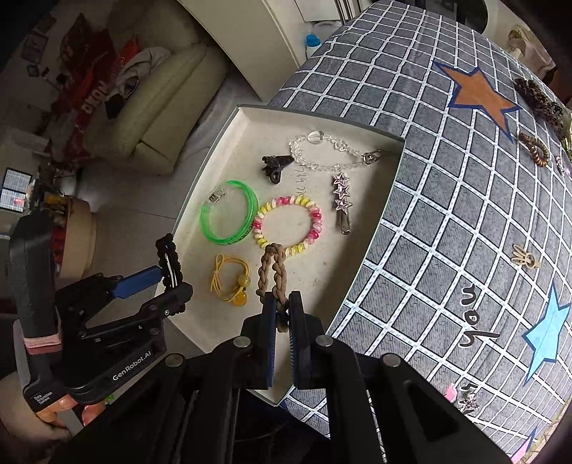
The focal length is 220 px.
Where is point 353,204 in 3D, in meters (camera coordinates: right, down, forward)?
(0.074, -0.040, 0.213)

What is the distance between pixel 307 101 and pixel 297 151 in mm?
89

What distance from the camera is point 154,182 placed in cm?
120.1

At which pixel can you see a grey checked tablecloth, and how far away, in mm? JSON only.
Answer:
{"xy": [446, 213], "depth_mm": 178}

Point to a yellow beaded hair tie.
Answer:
[230, 281]

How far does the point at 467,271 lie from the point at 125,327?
1.001 ft

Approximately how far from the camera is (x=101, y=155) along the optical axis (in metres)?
0.811

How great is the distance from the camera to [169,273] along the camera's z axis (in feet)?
0.669

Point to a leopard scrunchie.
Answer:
(536, 97)

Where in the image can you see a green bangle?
(228, 213)

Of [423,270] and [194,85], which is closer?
[423,270]

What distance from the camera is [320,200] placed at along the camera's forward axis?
0.226 metres

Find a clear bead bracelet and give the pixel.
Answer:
[329, 153]

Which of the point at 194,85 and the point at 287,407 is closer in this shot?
the point at 287,407

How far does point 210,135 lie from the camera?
41.97 inches

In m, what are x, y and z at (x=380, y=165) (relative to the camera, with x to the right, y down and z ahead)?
(0.106, -0.083, 0.206)

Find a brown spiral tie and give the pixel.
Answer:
(534, 148)

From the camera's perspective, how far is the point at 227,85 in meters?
1.060

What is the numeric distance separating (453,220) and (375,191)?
3.62 inches

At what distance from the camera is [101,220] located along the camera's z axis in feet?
4.890

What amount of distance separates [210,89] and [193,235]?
41.12 inches

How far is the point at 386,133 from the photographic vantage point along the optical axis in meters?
0.177

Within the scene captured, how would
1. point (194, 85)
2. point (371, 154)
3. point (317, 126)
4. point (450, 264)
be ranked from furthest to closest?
point (194, 85) → point (317, 126) → point (371, 154) → point (450, 264)
